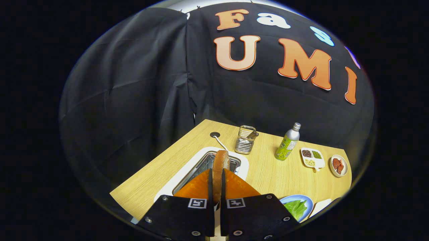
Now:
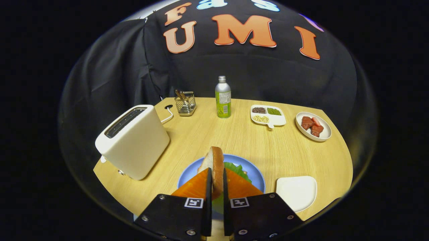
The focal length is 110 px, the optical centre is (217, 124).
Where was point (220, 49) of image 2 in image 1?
[280, 79]
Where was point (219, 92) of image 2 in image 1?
[291, 140]
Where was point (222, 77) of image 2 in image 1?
[297, 126]
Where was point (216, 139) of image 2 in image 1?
[280, 181]
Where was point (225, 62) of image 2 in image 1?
[281, 95]
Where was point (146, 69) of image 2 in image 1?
[185, 78]
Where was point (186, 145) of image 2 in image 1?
hidden
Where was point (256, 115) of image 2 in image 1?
[306, 159]
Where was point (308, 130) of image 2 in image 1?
[336, 169]
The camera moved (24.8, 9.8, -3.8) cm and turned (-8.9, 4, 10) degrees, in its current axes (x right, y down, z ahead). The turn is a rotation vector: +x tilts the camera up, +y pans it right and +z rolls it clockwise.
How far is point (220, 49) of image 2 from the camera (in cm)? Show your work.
Same point in image 1: (280, 79)
Lens distortion: too large to triangulate
Depth ≈ 51.2 cm
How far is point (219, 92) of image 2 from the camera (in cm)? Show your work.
Same point in image 1: (291, 140)
Lens distortion: too large to triangulate
Depth ≈ 40.5 cm
